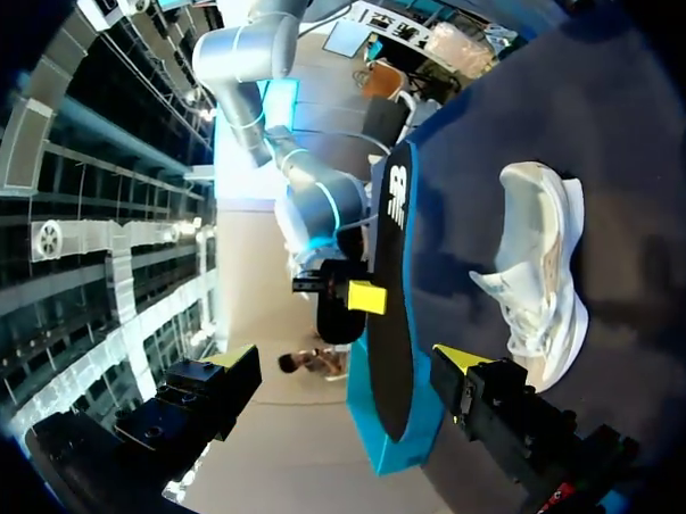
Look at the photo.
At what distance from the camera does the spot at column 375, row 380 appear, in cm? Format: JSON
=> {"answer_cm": 20.7}
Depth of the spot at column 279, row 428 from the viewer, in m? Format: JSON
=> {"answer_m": 1.748}
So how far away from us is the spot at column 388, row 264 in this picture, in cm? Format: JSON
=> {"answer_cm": 19.3}
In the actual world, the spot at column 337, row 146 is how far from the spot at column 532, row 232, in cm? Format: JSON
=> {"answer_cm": 205.4}
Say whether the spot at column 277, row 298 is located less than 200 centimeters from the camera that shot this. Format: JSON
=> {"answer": false}
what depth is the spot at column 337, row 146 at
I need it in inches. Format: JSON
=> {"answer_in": 79.5}
